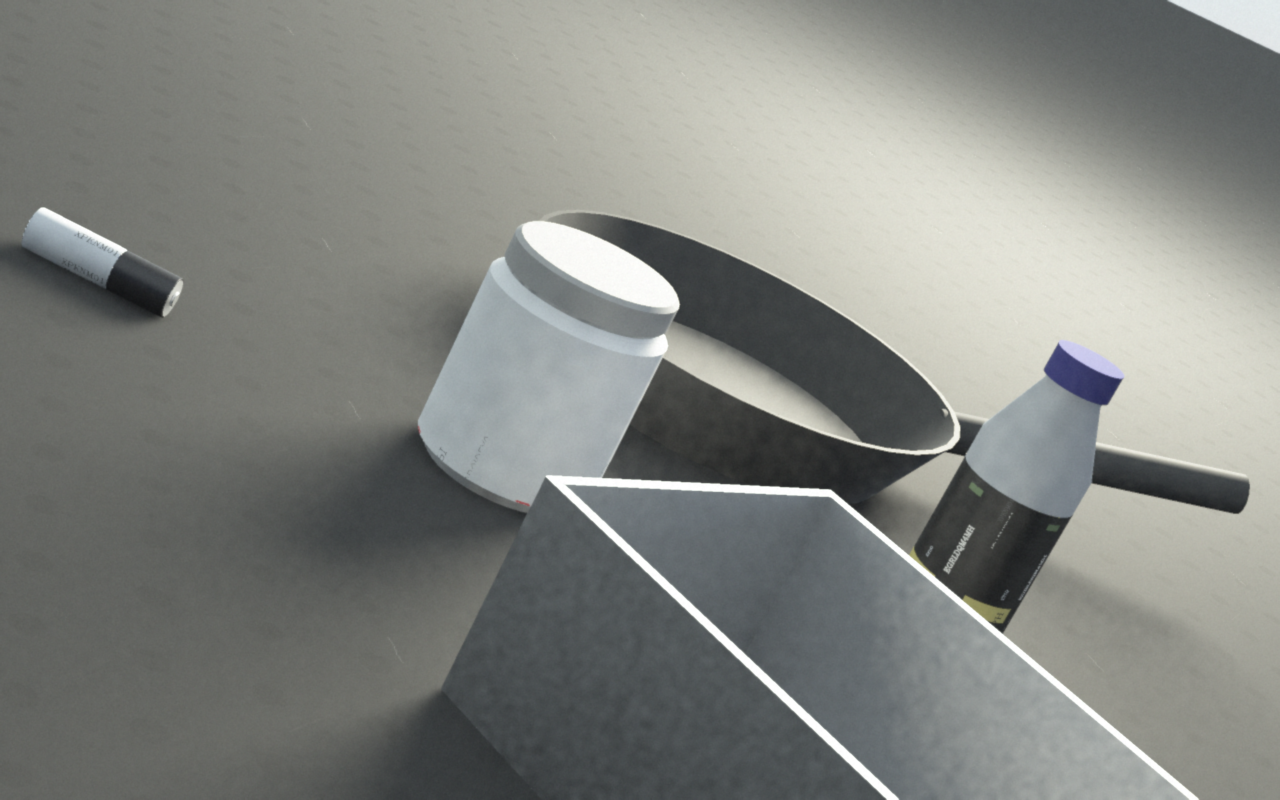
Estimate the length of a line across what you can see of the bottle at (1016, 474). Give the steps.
Real span ≈ 4.9 cm
Edge pixels: (970, 448), (1075, 508)
Apparent span = √((1075 - 970)² + (508 - 448)²) = 121 px
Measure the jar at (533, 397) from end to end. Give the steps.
Real span ≈ 11.8 cm
Edge pixels: (484, 496), (610, 244)
Apparent span = √((610 - 484)² + (496 - 244)²) = 282 px
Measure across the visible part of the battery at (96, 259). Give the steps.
Real span ≈ 6.8 cm
Edge pixels: (28, 225), (176, 300)
Apparent span = √((176 - 28)² + (300 - 225)²) = 166 px
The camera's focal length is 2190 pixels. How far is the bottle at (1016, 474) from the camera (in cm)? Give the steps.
Depth = focal length × real span / apparent span = 2190 × 4.9 / 121 = 88.7 cm
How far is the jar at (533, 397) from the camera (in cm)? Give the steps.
Depth = focal length × real span / apparent span = 2190 × 11.8 / 282 = 91.6 cm
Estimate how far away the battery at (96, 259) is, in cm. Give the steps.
Depth = focal length × real span / apparent span = 2190 × 6.8 / 166 = 89.7 cm
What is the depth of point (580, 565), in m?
0.690
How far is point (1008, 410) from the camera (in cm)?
90.0
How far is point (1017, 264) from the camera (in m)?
1.789
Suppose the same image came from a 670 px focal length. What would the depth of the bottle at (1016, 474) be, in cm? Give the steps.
Depth = focal length × real span / apparent span = 670 × 4.9 / 121 = 27.1 cm
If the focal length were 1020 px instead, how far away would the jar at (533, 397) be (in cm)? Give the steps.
Depth = focal length × real span / apparent span = 1020 × 11.8 / 282 = 42.7 cm
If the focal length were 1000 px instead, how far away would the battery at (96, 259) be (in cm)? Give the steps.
Depth = focal length × real span / apparent span = 1000 × 6.8 / 166 = 41.0 cm
